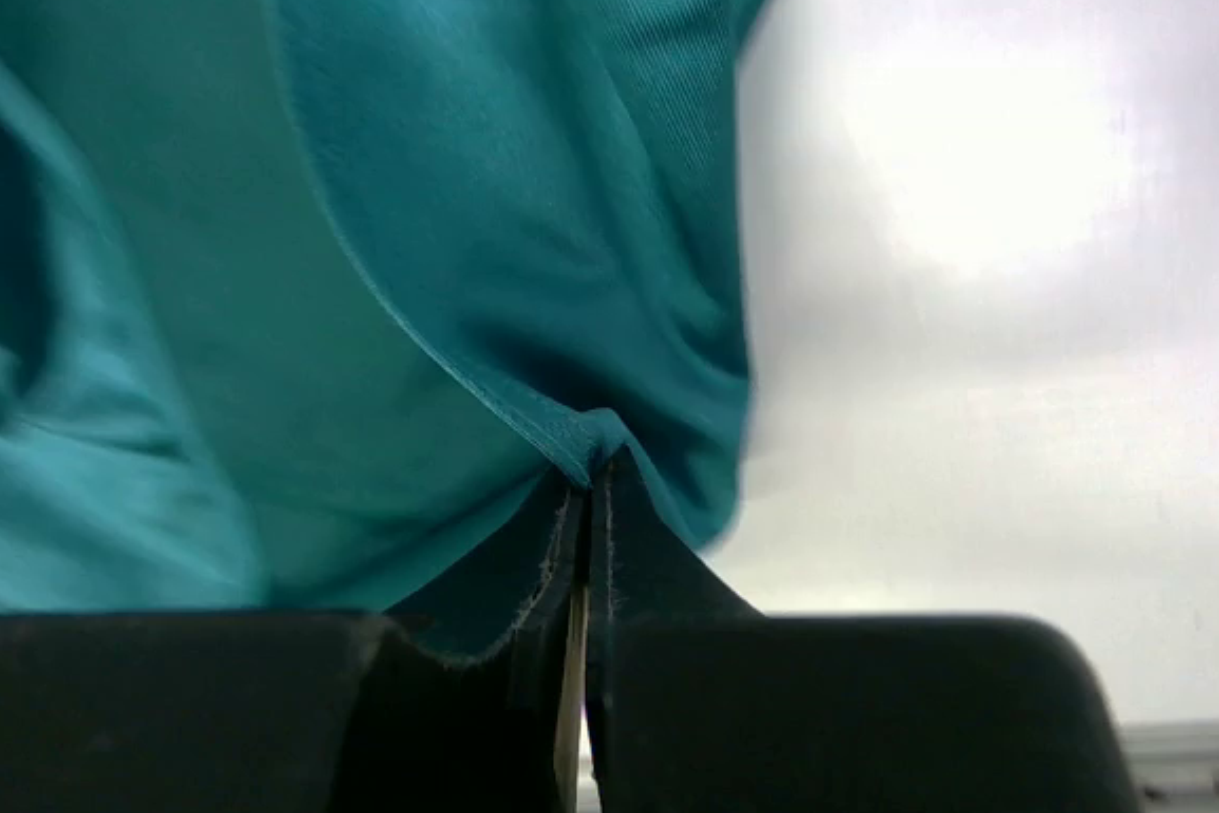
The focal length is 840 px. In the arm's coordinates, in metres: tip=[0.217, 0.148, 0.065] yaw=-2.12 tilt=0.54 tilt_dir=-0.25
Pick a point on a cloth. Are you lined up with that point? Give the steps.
Cloth: at (341, 229)
Going straight down, the gripper lands at: (610, 436)
Offset right in the picture ≈ -0.049 m
Offset up in the picture ≈ 0.040 m
Picture right, in the arm's axes = (cos(yaw), sin(yaw)) = (cos(-2.12), sin(-2.12)) = (-0.522, -0.853)
Picture up, in the arm's axes = (-sin(yaw), cos(yaw)) = (0.853, -0.522)
Move = offset right · picture right + offset up · picture up = -0.049 · (-0.522, -0.853) + 0.040 · (0.853, -0.522) = (0.060, 0.021) m
Goal = tip + move = (0.217, 0.148) + (0.060, 0.021) = (0.277, 0.169) m
Distance to move = √(0.060² + 0.021²) = 0.064 m
Lined up (within 0.02 m)? 0.064 ≥ 0.02, so no
